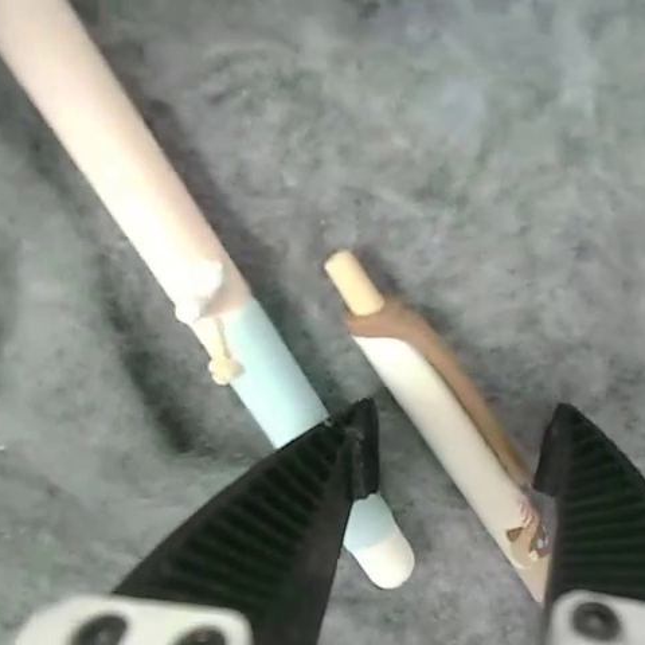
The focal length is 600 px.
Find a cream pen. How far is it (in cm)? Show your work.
Position in the image: (422, 383)
Edges: (423, 437), (481, 397)
Size in pixels = sqrt((481 - 423)**2 + (437 - 397)**2) = 70 px
True size ~ 1.4 cm
Distance from the camera = focal length * true size / size in pixels = 600 * 1.4 / 70 = 12.0 cm
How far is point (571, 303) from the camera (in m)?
0.114
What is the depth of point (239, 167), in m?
0.104
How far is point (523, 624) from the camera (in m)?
0.148
